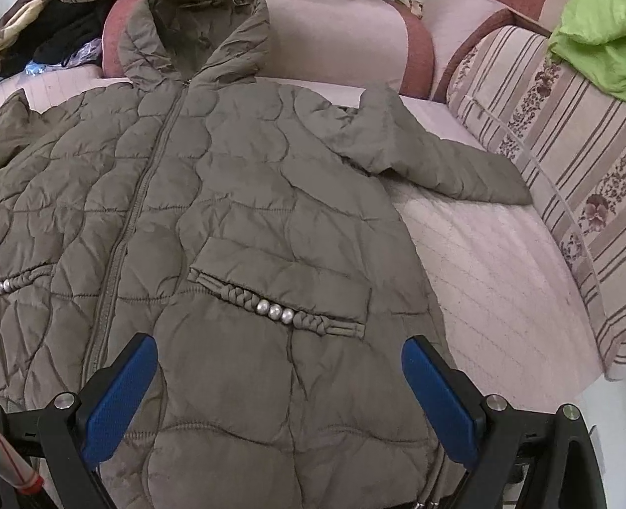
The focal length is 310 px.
**Question:** Give the pixel coordinates of the olive quilted hooded coat.
**Answer:** (196, 214)

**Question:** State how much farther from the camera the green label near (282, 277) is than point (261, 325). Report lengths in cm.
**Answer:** This photo doesn't show any green label.

**Question:** Find the pink bed and give the pixel.
**Answer:** (484, 264)

